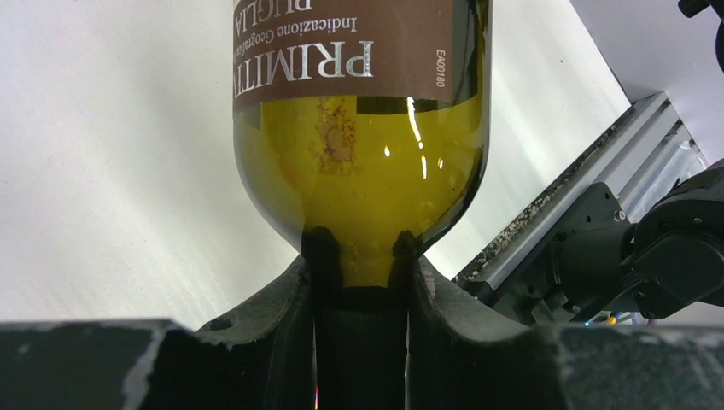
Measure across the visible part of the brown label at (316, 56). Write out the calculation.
True span ~ 6.0 cm
Endpoints: (234, 56), (452, 56)
Span in pixels = 452 - 234 = 218 px
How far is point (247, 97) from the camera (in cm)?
10.0
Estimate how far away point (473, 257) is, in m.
0.279
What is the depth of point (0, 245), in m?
0.166
